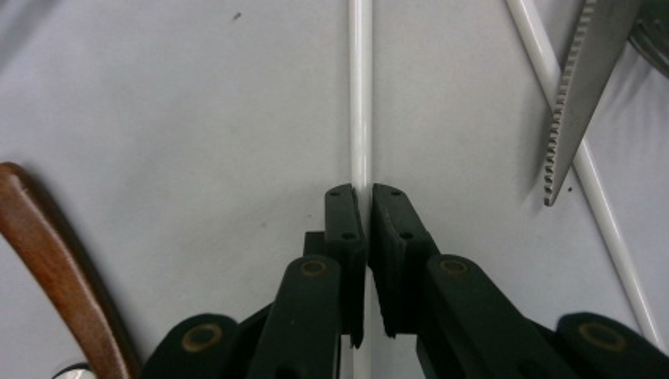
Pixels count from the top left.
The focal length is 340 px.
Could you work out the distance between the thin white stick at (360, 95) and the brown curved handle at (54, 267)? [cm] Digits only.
10.7
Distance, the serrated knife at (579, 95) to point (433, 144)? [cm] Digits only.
4.7
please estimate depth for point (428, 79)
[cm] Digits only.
11.4
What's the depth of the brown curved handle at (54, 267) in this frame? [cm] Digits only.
10.2
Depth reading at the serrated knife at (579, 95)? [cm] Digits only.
10.7
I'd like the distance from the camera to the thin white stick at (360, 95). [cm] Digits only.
11.2
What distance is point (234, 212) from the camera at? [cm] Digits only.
11.1
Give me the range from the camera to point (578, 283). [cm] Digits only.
11.8
